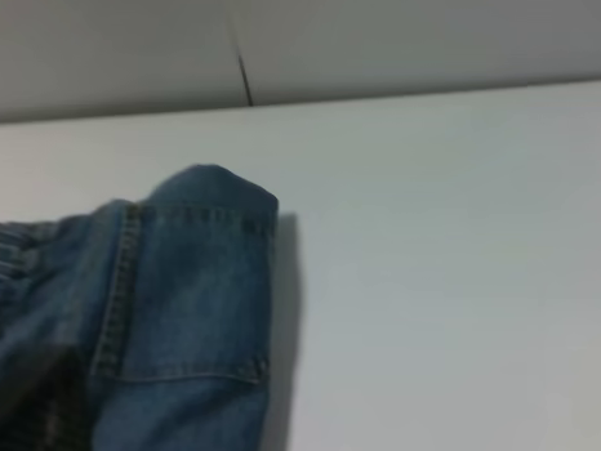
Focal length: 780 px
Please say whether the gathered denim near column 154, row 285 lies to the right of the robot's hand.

no

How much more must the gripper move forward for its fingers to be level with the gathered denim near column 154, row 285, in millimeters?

That'd be 355mm.

